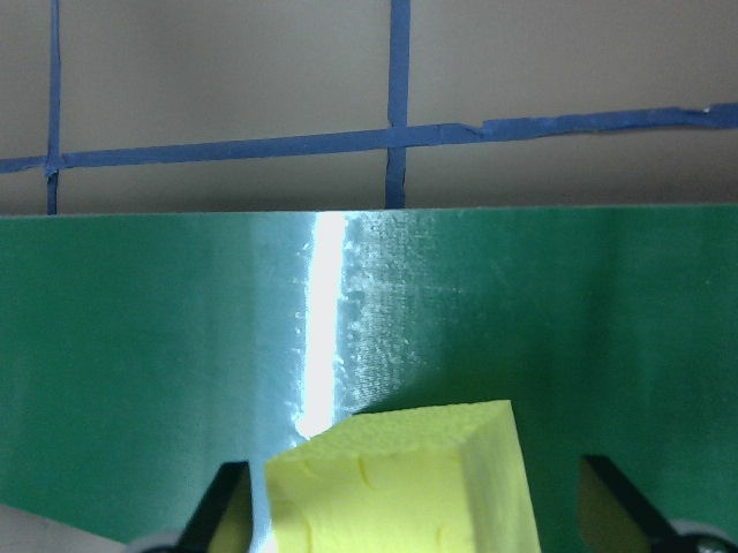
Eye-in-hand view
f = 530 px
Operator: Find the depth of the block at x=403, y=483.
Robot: Around 122 millimetres
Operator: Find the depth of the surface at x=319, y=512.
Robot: Around 129 millimetres
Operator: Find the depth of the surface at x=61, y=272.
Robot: Around 259 millimetres
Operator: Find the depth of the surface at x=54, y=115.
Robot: Around 354 millimetres
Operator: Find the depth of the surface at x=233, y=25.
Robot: Around 297 millimetres
